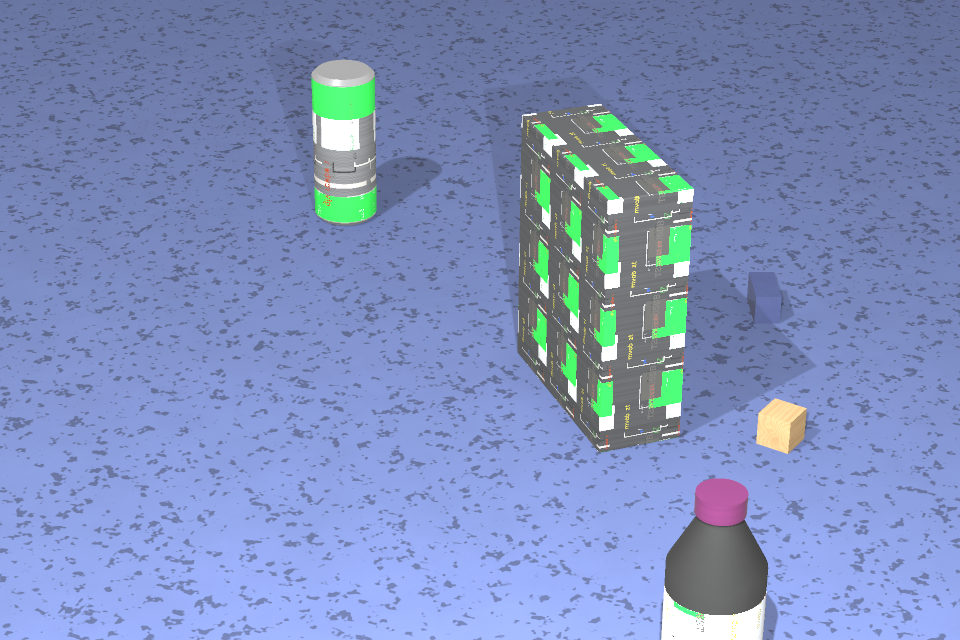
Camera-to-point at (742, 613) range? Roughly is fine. From the look of it, the point at (742, 613) is 1.3 m from the camera.
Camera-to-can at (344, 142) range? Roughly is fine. From the look of it, the can at (344, 142) is 1.9 m from the camera.
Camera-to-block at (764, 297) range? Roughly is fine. From the look of it, the block at (764, 297) is 1.8 m from the camera.
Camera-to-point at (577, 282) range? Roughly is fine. From the look of it, the point at (577, 282) is 1.6 m from the camera.
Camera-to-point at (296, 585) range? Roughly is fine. From the look of it, the point at (296, 585) is 1.5 m from the camera.
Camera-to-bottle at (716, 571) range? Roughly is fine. From the look of it, the bottle at (716, 571) is 1.3 m from the camera.
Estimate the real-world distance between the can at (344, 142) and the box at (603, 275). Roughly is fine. distance from the can at (344, 142) to the box at (603, 275) is roughly 0.4 m
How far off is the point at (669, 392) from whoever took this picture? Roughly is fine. Along the camera's viewing axis, the point at (669, 392) is 1.6 m out.
